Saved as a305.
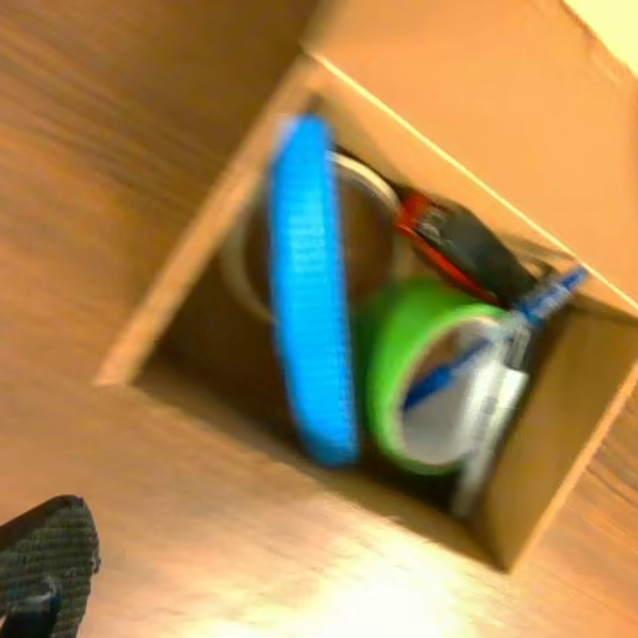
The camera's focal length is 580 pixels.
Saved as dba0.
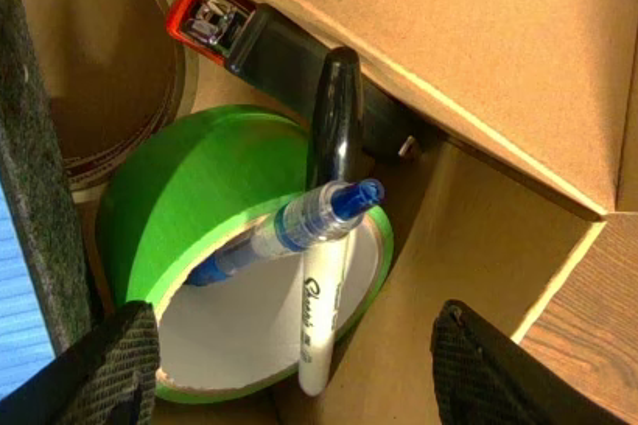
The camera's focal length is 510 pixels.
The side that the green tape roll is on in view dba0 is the left.
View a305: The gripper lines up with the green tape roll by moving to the right.
